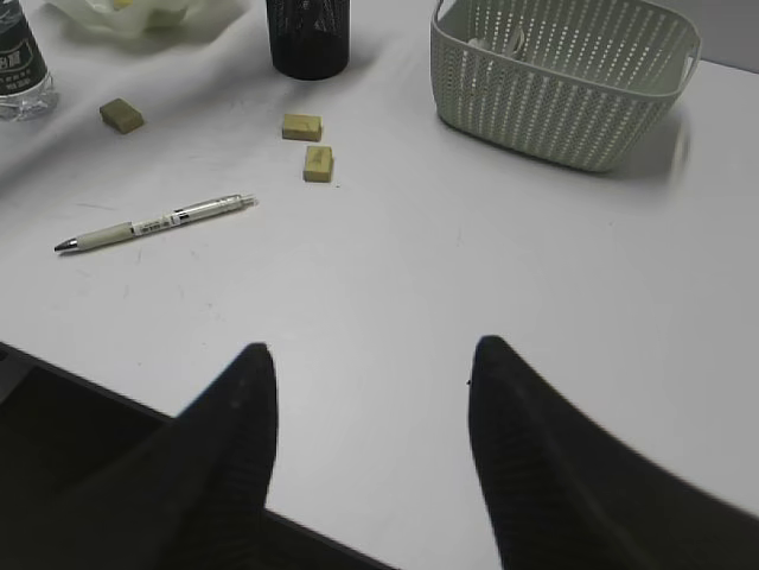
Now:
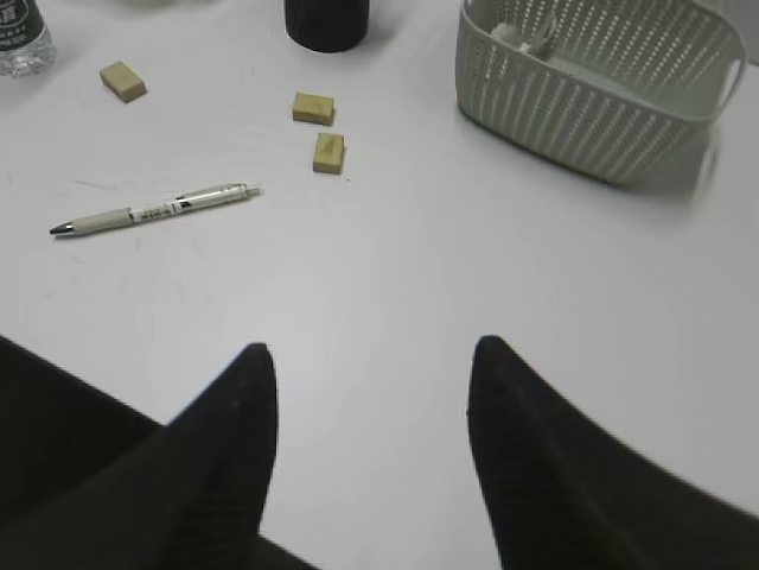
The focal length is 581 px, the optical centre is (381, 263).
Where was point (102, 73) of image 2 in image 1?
[102, 109]
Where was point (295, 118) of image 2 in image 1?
[285, 136]
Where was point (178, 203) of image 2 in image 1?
[176, 215]
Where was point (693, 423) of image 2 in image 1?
[694, 382]
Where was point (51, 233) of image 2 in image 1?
[56, 250]
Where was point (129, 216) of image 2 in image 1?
[130, 230]
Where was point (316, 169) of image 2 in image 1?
[306, 178]
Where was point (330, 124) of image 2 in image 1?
[318, 139]
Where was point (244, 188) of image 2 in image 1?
[239, 198]
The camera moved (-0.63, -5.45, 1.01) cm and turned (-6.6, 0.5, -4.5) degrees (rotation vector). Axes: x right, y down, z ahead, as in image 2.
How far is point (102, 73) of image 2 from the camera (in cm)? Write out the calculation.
Match in image 1: (102, 109)
Lens distortion: small
Corrected for the turn = (102, 109) rotated by (6.6, -0.5, 4.5) degrees = (100, 11)
Parallax in y = 11 − 73 = -62 px
Pixels from centre = 11 − 263 = -252 px
Depth = (focal length × move down − pixels from centre × move ahead) ÷ parallax = (581 × (-5.45) − (-252) × 1.01) ÷ (-62) = (-3166.45 − (-254.52)) ÷ (-62) = -2911.93 ÷ (-62) = 47.0 cm
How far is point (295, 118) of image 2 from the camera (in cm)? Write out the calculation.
Match in image 1: (285, 136)
Lens distortion: small
Corrected for the turn = (285, 136) rotated by (6.6, -0.5, 4.5) degrees = (290, 56)
Parallax in y = 56 − 118 = -62 px
Pixels from centre = 56 − 263 = -207 px
Depth = (focal length × move down − pixels from centre × move ahead) ÷ parallax = (581 × (-5.45) − (-207) × 1.01) ÷ (-62) = (-3166.45 − (-209.07)) ÷ (-62) = -2957.38 ÷ (-62) = 47.7 cm
